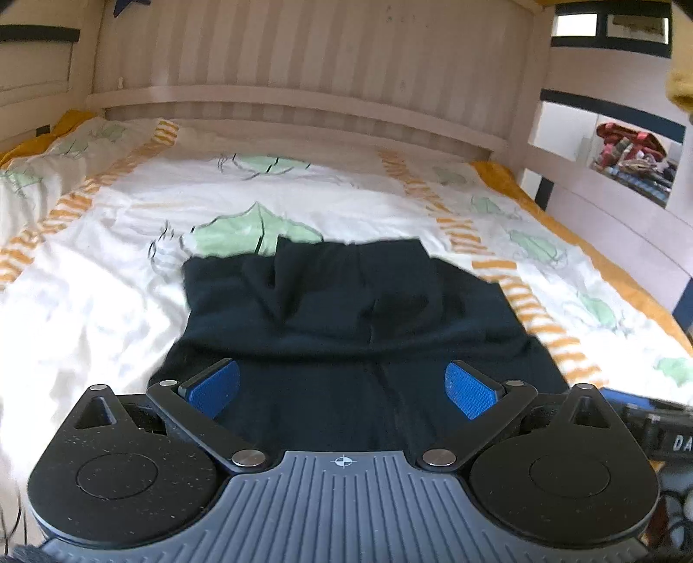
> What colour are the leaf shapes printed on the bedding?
The printed leaf shapes are pale green.
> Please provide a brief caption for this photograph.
Dark garment laid on a bed
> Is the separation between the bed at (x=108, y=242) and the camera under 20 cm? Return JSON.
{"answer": false}
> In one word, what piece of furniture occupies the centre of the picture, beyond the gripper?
Bed
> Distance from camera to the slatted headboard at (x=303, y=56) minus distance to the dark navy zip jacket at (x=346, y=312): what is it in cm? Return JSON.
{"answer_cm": 63.7}
